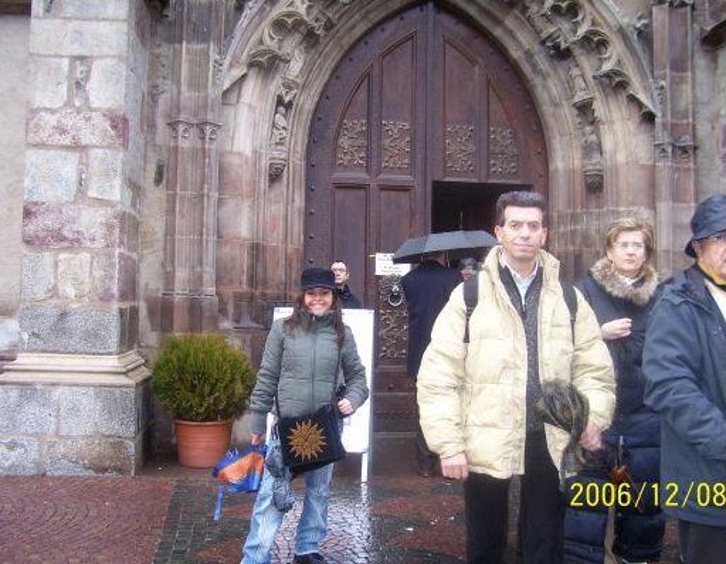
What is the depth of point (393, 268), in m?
8.062
